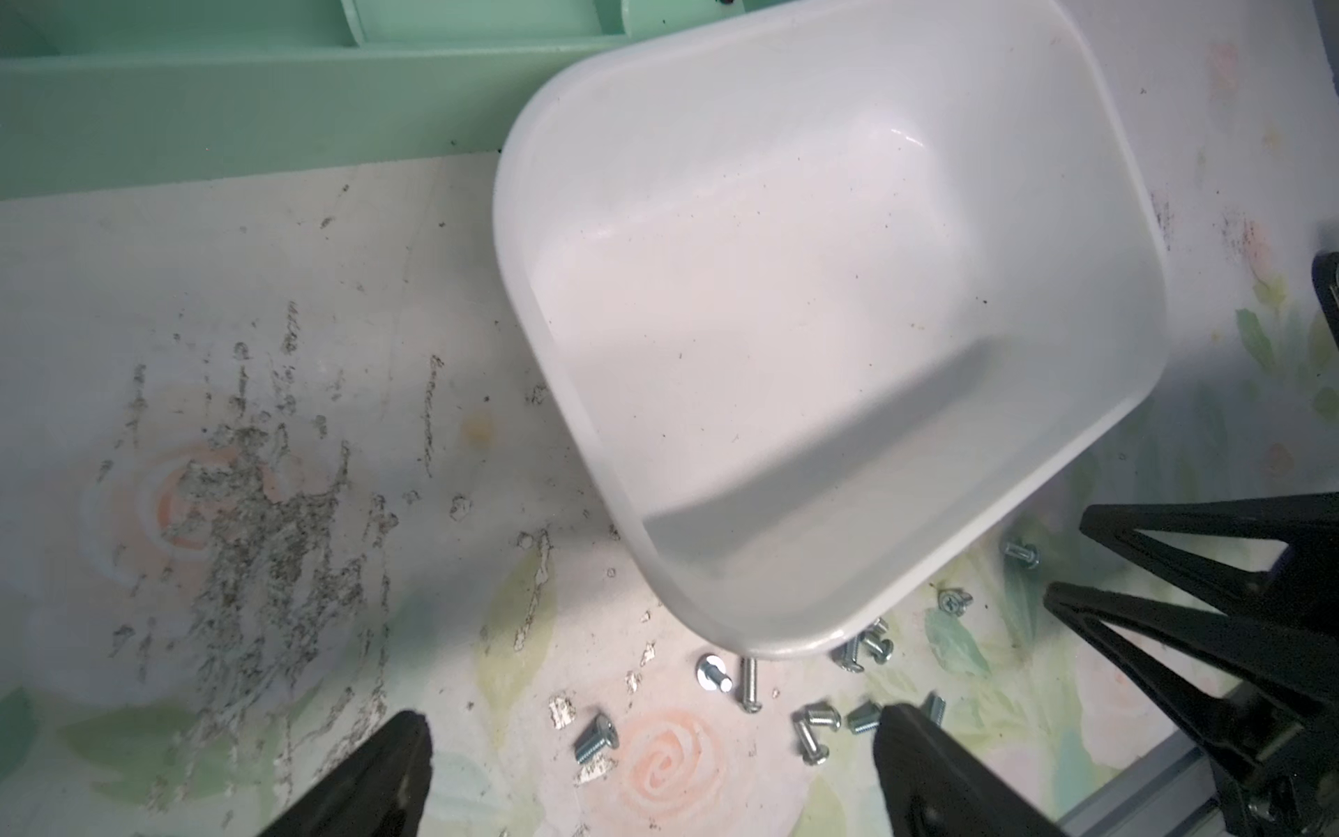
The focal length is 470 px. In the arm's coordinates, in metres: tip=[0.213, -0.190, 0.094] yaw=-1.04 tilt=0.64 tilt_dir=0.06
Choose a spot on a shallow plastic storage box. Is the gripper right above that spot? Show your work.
Shallow plastic storage box: pixel (830, 254)
Where the gripper would land: (584, 607)
Error right in the picture ≈ 0.111 m
Error up in the picture ≈ 0.141 m
Picture right, in the arm's axes = (cos(yaw), sin(yaw)) = (cos(-1.04), sin(-1.04)) = (0.506, -0.862)
Picture up, in the arm's axes = (-sin(yaw), cos(yaw)) = (0.862, 0.506)
Move = error right × picture right + error up × picture up = 0.111 × (0.506, -0.862) + 0.141 × (0.862, 0.506) = (0.178, -0.024) m
New position = tip + move = (0.213, -0.190) + (0.178, -0.024) = (0.391, -0.214) m
Distance to move = √(0.178² + (-0.024)²) = 0.180 m
Lined up (within 0.02 m)? 0.180 ≥ 0.02, so no
